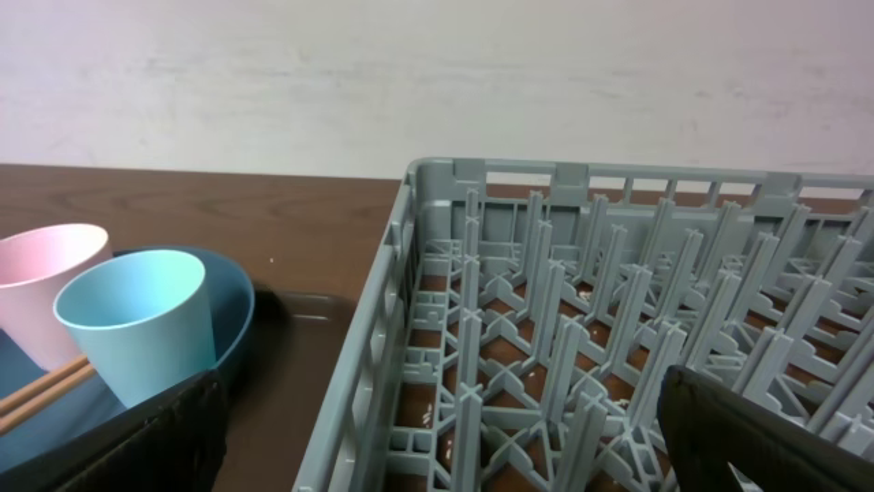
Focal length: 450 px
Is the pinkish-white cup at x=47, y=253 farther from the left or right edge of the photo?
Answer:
right
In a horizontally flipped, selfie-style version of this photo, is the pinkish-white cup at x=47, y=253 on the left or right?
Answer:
right
